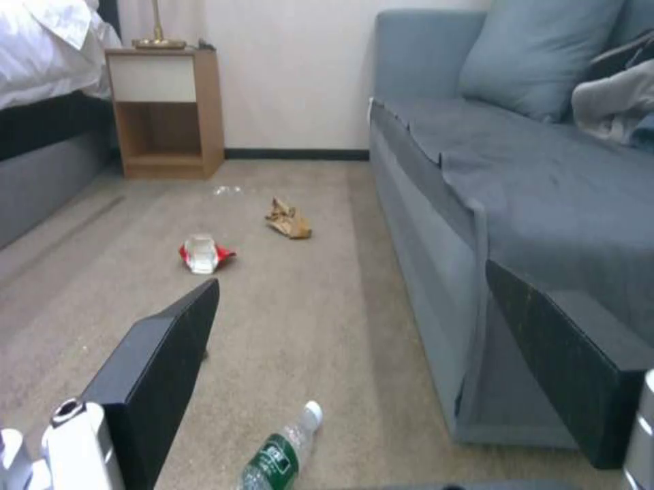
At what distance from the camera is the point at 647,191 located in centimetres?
49.4

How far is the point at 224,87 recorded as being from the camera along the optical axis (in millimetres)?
1803

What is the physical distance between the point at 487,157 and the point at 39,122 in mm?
1473

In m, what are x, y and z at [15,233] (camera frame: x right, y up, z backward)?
(-1.018, 0.018, -1.085)

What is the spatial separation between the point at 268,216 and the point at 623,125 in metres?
1.00

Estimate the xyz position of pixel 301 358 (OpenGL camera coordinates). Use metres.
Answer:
(-0.053, -0.183, -0.696)

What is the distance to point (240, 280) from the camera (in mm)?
932

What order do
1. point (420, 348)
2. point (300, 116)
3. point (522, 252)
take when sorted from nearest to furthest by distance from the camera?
point (522, 252), point (420, 348), point (300, 116)

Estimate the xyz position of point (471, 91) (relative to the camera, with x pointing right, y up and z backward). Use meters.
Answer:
(0.612, 0.477, -1.415)

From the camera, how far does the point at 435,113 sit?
40.66 inches

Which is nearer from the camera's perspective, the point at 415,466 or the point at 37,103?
the point at 415,466

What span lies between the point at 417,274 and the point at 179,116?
158.6cm

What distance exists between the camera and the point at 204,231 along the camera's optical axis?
1.16 metres

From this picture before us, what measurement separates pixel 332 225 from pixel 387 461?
75.8 centimetres

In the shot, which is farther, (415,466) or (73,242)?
(73,242)

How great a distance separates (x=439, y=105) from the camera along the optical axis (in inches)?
46.84

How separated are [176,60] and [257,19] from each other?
0.48 metres

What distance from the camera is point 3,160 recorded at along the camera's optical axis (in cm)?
106.9

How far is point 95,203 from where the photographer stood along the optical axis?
1359 mm

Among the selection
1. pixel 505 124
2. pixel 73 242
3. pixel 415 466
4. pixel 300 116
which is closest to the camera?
pixel 415 466

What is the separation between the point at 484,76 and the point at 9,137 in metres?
1.67

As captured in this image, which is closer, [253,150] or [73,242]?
[73,242]

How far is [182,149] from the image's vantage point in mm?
1758
